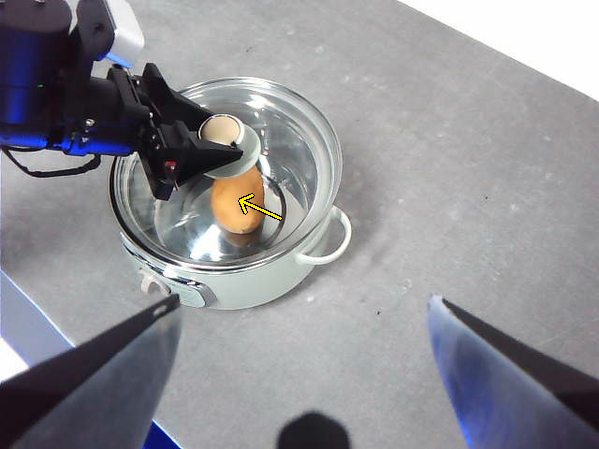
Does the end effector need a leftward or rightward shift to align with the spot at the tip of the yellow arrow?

Relative to my fingers, the spot at the tip of the yellow arrow is on my left.

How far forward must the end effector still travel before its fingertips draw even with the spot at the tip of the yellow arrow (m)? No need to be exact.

Along the gripper's pointing direction, the spot at the tip of the yellow arrow lies ahead of the fingertips by 0.34 meters.

